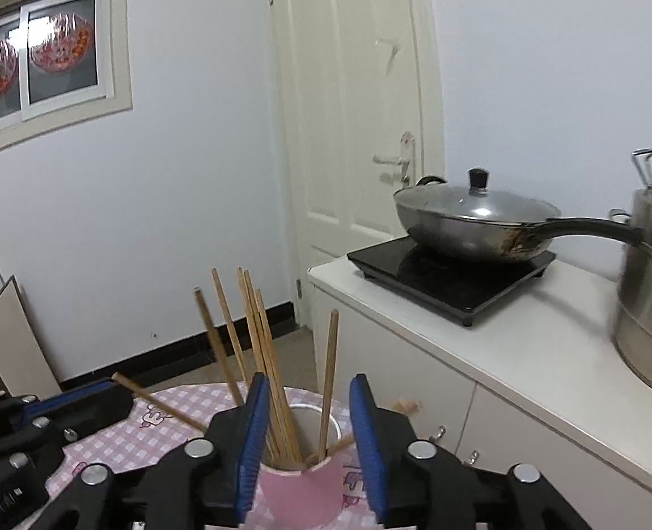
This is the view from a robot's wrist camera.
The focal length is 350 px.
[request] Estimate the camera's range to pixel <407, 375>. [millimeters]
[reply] 507 mm.
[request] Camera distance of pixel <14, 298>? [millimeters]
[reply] 1012 mm.
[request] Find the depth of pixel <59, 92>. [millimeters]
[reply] 1103 mm.
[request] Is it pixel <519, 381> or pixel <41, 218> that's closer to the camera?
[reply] Pixel <519, 381>.
